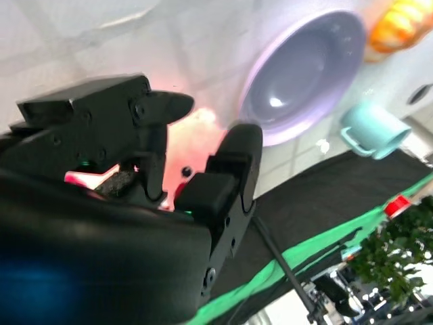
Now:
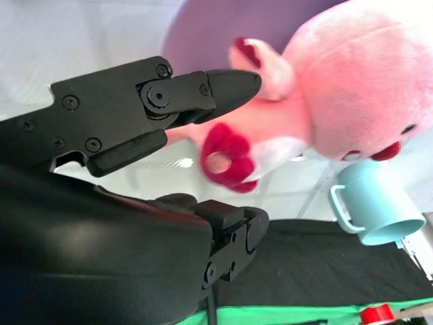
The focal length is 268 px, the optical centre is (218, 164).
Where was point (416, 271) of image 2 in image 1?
[412, 160]
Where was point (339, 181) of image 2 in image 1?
[343, 125]
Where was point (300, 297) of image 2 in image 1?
[337, 218]
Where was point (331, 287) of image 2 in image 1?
[357, 200]
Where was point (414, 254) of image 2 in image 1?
[407, 149]
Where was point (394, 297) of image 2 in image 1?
[404, 187]
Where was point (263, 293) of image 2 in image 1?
[309, 227]
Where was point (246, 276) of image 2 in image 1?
[291, 221]
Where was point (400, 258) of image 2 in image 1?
[398, 156]
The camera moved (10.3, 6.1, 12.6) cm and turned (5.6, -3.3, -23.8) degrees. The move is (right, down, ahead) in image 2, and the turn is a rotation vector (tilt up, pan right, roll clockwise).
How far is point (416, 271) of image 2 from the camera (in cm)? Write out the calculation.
In image 1: (412, 160)
Lens distortion: small
Corrected for the turn = (412, 160) rotated by (-5.6, 3.3, 23.8) degrees = (418, 273)
Disparity in x = 418 - 416 = 2 px, too small to triangulate
Depth ~ 78.5 cm
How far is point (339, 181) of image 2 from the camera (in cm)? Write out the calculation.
In image 1: (343, 125)
Lens distortion: small
Corrected for the turn = (343, 125) rotated by (-5.6, 3.3, 23.8) degrees = (362, 208)
Disparity in y = 208 - 181 = 27 px
Pixels from centre = 208 - 164 = 44 px
Depth = (focal length * move down - pixels from centre * move ahead) / disparity = (268 * 6.1 - 44 * 12.6) / 27 = (1634.8 - 554.4) / 27 = 1080.4 / 27 = 40.0 cm
